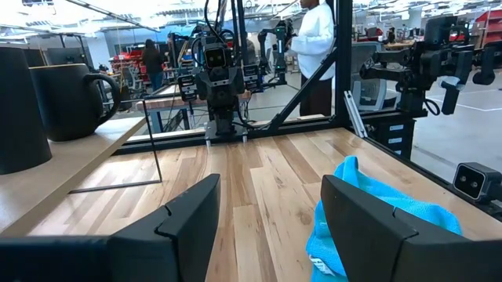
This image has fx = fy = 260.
### how far is the black cup @ <70, 103> away from the gripper tips
About 38.9 centimetres.

